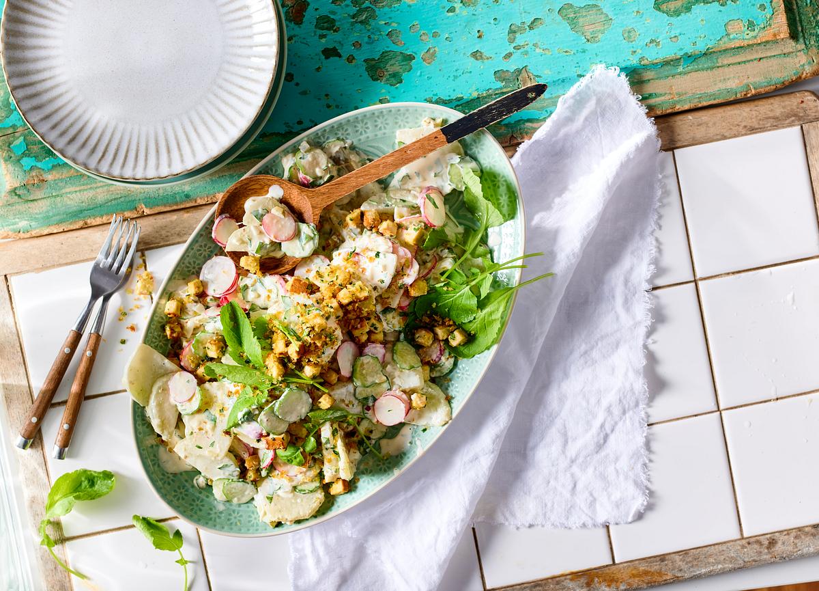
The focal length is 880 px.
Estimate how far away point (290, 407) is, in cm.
63.8
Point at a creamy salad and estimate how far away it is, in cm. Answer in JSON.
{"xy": [326, 328], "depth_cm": 62.7}
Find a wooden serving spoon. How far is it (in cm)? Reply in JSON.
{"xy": [363, 175], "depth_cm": 66.4}
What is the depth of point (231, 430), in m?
0.658
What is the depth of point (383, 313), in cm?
66.6
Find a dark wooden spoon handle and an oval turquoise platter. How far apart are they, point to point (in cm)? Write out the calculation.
Dark wooden spoon handle: pixel (425, 144), depth ≈ 65.5 cm
Oval turquoise platter: pixel (455, 385), depth ≈ 68.0 cm
Difference in the image plane ≈ 18.2 cm
Depth difference = 68.0 - 65.5 = 2.5 cm
Distance = √(difference in the image plane² + depth difference²) = √(18.2² + 2.5²) = 18.4 cm
